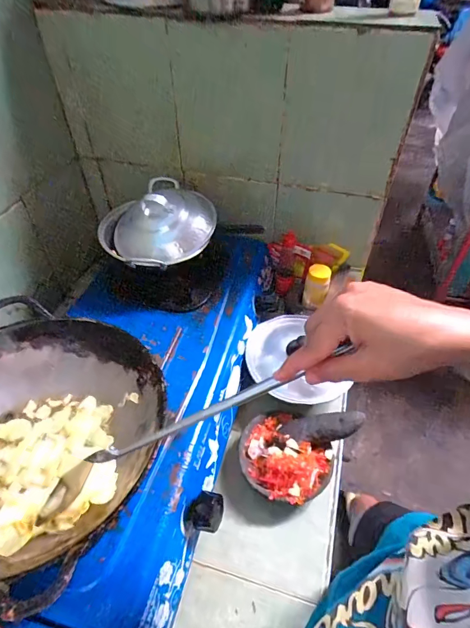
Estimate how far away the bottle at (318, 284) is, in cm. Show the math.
Endpoints: (320, 263), (311, 310)
Real size ≈ 10.0 cm
Apparent size = √((320 - 311)² + (310 - 263)²) = 48 px
Focal length ≈ 370 px
Depth = focal length × real size / apparent size = 370 × 10.0 / 48 = 77.1 cm
